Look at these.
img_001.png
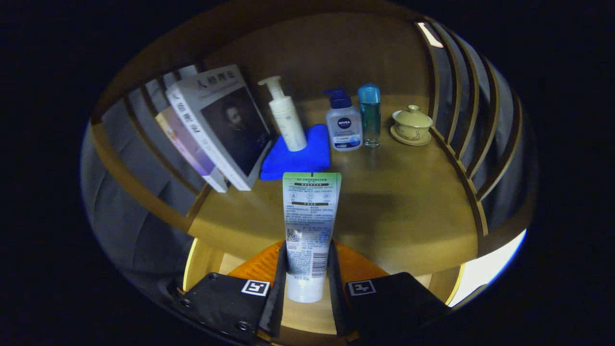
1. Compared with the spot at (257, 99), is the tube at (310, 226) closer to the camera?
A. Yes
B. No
A
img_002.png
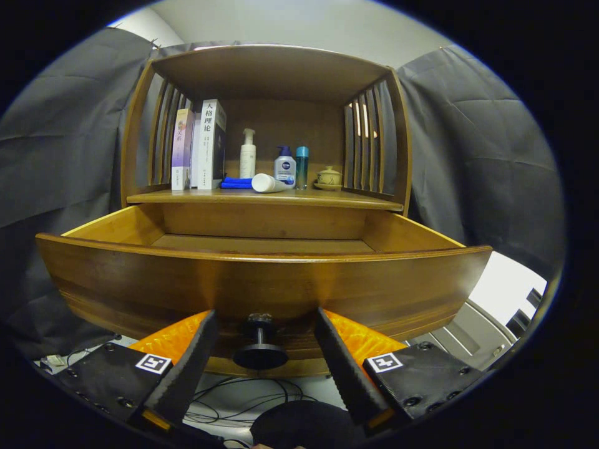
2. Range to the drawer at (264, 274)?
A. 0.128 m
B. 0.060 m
A
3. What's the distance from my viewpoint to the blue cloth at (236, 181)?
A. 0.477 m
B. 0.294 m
A
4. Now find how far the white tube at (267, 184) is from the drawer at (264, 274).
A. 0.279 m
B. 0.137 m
A
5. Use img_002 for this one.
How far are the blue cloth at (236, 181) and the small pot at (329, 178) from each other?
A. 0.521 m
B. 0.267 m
B
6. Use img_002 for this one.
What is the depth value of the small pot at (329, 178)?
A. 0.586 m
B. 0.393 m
A
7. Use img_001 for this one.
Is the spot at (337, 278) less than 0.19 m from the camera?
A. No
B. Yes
B
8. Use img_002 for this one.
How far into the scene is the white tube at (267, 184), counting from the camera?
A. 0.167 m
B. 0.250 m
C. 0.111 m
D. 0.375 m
D
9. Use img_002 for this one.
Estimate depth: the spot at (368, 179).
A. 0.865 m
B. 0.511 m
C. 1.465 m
B
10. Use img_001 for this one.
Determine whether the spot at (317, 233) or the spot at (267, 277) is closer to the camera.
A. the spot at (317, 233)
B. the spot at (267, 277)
B
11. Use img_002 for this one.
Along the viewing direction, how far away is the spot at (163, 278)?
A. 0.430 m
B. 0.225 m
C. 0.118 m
C
